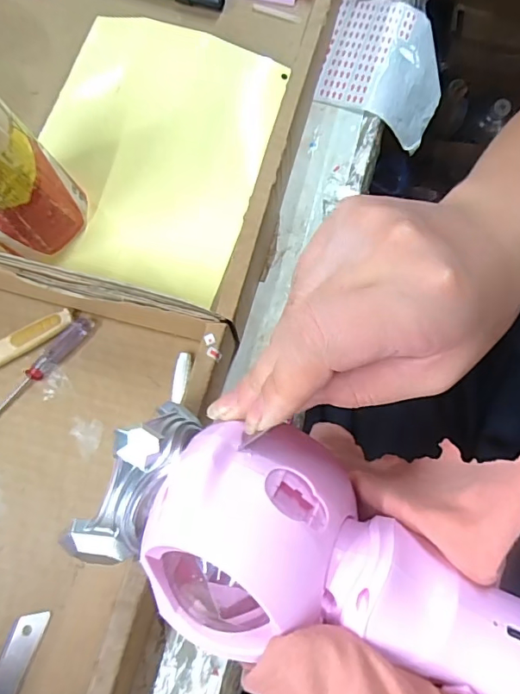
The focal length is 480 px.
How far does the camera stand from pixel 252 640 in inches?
6.90

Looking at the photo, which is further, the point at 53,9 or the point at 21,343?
the point at 53,9

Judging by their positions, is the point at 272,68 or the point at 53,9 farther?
the point at 53,9

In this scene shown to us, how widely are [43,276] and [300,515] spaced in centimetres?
20.7

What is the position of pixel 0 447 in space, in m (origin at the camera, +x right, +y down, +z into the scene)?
(-0.165, 0.063, 0.315)

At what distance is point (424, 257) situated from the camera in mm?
146

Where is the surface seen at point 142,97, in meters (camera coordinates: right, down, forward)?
(-0.086, -0.184, 0.350)

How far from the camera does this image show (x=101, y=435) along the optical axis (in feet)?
1.022

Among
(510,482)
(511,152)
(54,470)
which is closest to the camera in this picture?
(510,482)

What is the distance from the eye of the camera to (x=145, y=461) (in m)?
0.196

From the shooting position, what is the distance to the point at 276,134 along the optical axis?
29.9cm

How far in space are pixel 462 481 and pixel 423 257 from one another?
3.84 inches

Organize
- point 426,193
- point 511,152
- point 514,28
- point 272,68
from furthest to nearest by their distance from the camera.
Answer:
point 426,193 > point 514,28 > point 272,68 > point 511,152

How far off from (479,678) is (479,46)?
833mm

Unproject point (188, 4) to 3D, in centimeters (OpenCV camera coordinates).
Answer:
(-5.8, -27.9, 38.4)

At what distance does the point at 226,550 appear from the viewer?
161 mm

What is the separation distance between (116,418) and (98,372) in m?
0.034

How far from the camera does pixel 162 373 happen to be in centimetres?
32.2

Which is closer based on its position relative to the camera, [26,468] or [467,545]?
[467,545]

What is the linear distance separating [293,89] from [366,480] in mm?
245

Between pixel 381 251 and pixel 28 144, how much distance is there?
22.2cm

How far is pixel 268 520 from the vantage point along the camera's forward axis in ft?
0.536

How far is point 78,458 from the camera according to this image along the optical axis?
31.0cm
